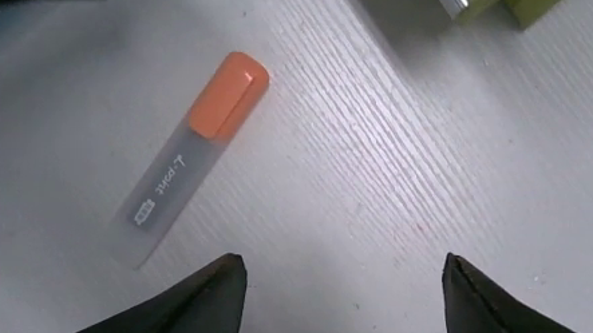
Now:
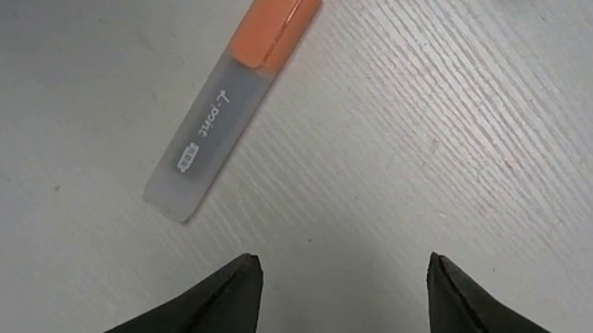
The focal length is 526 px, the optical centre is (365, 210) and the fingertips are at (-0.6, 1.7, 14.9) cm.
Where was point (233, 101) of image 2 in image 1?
[188, 164]
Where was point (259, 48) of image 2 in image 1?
[213, 121]
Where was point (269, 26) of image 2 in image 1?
[224, 103]
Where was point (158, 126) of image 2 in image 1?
[115, 182]
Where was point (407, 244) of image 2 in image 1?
[334, 291]
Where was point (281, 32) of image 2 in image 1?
[234, 109]
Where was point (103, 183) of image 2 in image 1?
[59, 231]
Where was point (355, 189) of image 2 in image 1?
[290, 243]
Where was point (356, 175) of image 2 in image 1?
[292, 231]
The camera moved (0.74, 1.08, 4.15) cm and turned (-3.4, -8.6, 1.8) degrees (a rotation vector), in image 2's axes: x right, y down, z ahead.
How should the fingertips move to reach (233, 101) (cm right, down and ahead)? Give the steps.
Match in image 1: (188, 164)
Lens distortion: small
With the camera's turn undone = (188, 164) rotated by (3.4, 8.6, -1.8) degrees = (270, 139)
Shift in y = 139 - 101 = 38 px
Pixels from centre = 139 - 210 = -71 px
Depth = (focal length * move down - pixels from centre * move ahead) / shift = (526 * 1.08 - (-71) * 4.15) / 38 = (568.08 - (-294.65)) / 38 = 862.73 / 38 = 22.7 cm
Right of the camera = (x - centre x) * depth / focal length = (233 - 365) * 22.7 / 526 = -5.7 cm
Down from the camera = (y - centre y) * depth / focal length = (101 - 210) * 22.7 / 526 = -4.7 cm
From the fingertips = (right, down, depth) - fingertips = (-5.7, -4.7, 22.7) - (-0.6, 1.7, 14.9) = (-5.1, -6.4, 7.8) cm
Would closing now pinch that exact spot? no
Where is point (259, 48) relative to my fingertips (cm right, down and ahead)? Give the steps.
Match in image 1: (213, 121)
Lens distortion: small
With the camera's turn undone = (213, 121) rotated by (3.4, 8.6, -1.8) degrees = (291, 95)
Shift in y = 95 - 48 = 47 px
Pixels from centre = 95 - 210 = -115 px
Depth = (focal length * move down - pixels from centre * move ahead) / shift = (526 * 1.08 - (-115) * 4.15) / 47 = (568.08 - (-477.25)) / 47 = 1045.33 / 47 = 22.2 cm
Right of the camera = (x - centre x) * depth / focal length = (259 - 365) * 22.2 / 526 = -4.5 cm
Down from the camera = (y - centre y) * depth / focal length = (48 - 210) * 22.2 / 526 = -6.8 cm
From the fingertips = (right, down, depth) - fingertips = (-4.5, -6.8, 22.2) - (-0.6, 1.7, 14.9) = (-3.9, -8.5, 7.3) cm
Would closing now pinch that exact spot? no
